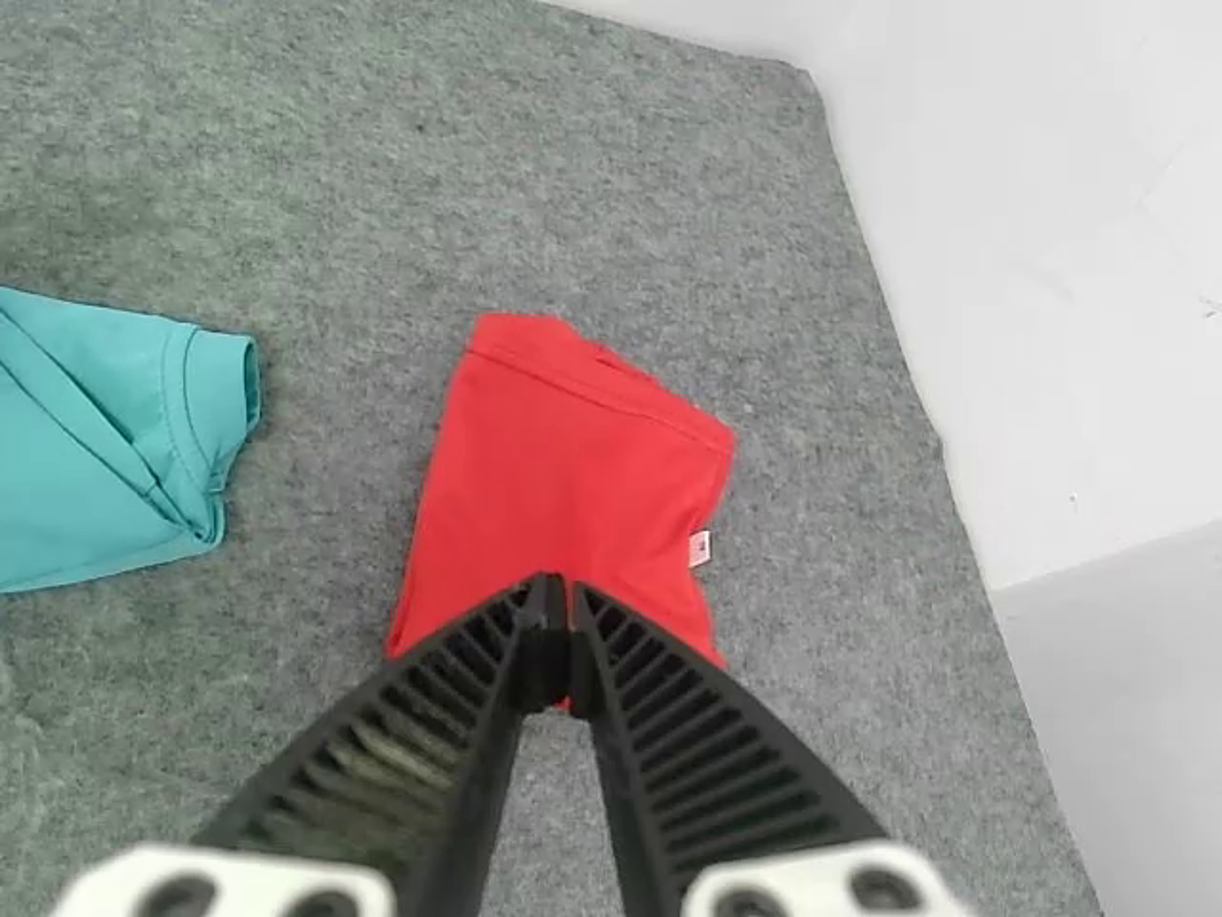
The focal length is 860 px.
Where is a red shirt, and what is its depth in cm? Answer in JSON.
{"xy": [571, 480], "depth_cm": 36.8}
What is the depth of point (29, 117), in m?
0.366
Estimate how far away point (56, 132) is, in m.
0.368
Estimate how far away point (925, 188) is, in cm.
57.9
